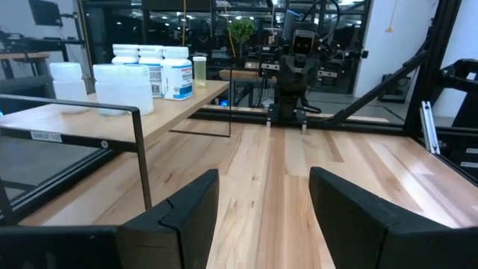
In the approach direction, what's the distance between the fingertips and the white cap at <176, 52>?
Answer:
Roughly 312 millimeters.
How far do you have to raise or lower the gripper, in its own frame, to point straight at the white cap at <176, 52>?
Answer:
Up 51 millimeters.
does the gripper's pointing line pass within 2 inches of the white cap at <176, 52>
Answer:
no
